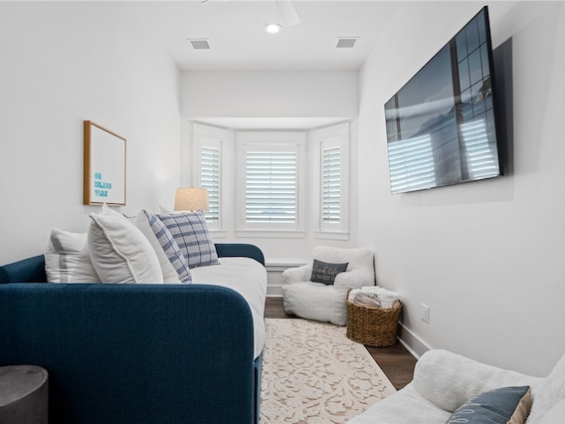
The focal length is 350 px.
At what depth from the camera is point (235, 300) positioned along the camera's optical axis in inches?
50.0

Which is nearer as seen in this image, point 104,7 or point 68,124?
point 68,124

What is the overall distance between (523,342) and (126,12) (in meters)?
3.29

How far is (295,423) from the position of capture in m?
1.76

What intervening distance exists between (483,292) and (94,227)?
1844 mm

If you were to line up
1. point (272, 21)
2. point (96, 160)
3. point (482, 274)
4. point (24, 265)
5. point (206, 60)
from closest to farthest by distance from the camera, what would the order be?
1. point (24, 265)
2. point (482, 274)
3. point (96, 160)
4. point (272, 21)
5. point (206, 60)

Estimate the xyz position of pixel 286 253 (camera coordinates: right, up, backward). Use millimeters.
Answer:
(59, -574, -4913)

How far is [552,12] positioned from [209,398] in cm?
194

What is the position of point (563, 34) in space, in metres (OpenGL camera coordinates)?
(1.03, 0.65, -1.32)

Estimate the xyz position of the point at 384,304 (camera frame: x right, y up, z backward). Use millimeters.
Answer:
(838, -758, -2931)

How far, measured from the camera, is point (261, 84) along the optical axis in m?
4.34

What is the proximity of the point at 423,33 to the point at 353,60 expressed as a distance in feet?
5.30

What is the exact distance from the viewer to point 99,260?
1.37 metres

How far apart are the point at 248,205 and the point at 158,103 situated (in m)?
1.89

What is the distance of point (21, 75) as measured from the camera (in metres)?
1.55

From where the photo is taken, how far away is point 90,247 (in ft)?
4.51

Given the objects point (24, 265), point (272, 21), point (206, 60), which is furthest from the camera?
point (206, 60)

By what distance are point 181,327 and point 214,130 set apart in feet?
12.5

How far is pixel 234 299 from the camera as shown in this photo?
4.17 feet

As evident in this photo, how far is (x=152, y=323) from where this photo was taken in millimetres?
1260

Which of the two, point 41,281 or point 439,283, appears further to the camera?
point 439,283

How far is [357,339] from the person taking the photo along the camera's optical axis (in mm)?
2917
